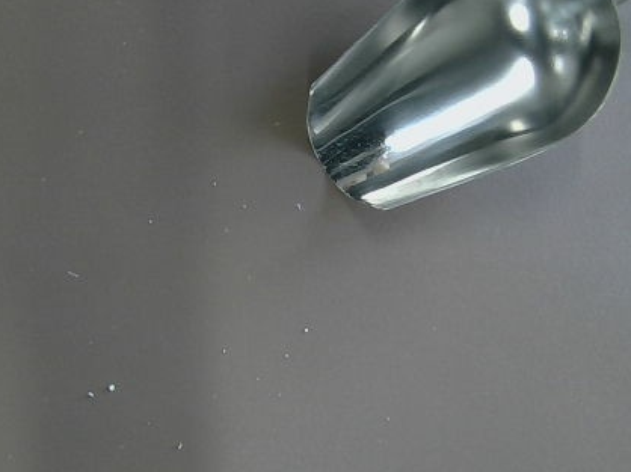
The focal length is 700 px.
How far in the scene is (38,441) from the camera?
1.151ft

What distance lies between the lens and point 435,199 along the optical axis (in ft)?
1.156

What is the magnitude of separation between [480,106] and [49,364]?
0.247 m

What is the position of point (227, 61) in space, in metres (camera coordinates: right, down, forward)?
(-0.044, -0.088, 0.348)

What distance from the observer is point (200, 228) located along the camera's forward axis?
0.350 metres

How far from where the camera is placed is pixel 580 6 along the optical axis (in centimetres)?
31.3

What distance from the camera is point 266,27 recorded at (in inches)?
13.73

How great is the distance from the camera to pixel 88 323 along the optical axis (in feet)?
1.148

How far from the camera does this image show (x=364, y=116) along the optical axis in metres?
0.333

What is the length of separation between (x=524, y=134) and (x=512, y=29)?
4.9cm

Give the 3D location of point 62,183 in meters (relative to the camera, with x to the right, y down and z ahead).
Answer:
(-0.127, -0.026, 0.348)

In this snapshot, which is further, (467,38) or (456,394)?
(456,394)

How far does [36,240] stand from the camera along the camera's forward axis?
34.8 cm

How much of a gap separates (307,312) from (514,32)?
16.7cm

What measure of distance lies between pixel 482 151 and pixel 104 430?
9.13 inches

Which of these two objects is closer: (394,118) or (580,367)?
(394,118)

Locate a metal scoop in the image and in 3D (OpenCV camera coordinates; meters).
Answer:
(470, 92), at (0.072, -0.067, 0.327)
